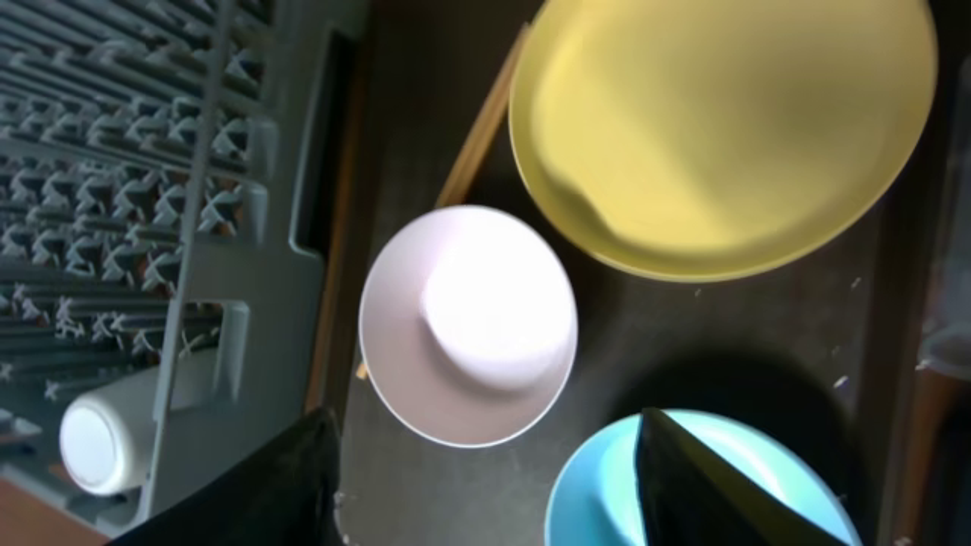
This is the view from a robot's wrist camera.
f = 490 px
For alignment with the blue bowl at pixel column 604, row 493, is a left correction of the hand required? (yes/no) no
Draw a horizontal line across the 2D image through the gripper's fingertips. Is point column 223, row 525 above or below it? below
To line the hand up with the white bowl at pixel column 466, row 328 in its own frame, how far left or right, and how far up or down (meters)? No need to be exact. left: 0.01, then down: 0.08
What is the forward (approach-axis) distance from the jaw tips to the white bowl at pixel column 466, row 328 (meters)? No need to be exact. 0.18
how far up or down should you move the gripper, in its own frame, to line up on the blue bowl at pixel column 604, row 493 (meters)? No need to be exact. down: 0.14
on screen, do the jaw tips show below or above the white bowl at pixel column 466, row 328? below
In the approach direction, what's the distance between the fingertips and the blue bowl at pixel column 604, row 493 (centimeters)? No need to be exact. 11
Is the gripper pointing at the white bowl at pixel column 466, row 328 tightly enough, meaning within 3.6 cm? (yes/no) no
